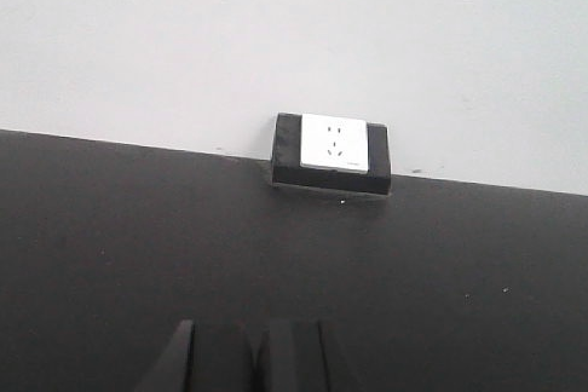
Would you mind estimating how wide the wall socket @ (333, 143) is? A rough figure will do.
About 3 in across.

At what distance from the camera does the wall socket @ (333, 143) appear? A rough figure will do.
The camera is 30 in from the wall socket @ (333, 143).

